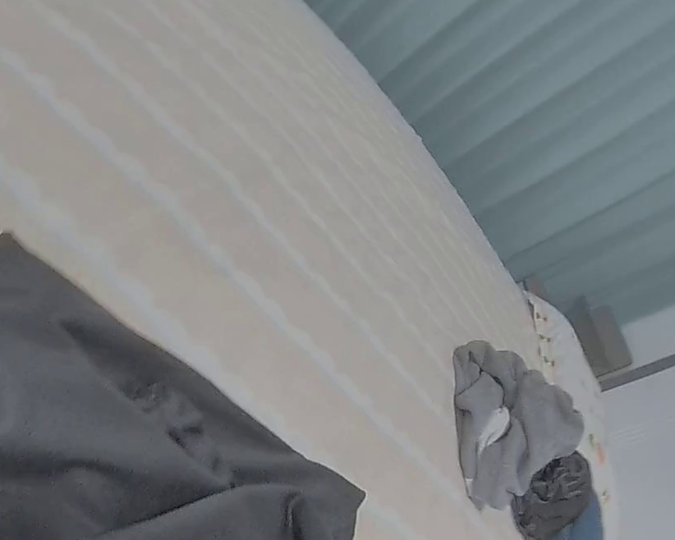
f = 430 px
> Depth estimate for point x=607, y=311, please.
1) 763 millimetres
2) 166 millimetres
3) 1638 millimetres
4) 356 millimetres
3
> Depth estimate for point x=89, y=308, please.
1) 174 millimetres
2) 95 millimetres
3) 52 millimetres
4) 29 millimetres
1
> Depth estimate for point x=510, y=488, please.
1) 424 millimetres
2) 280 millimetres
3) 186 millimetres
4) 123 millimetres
1
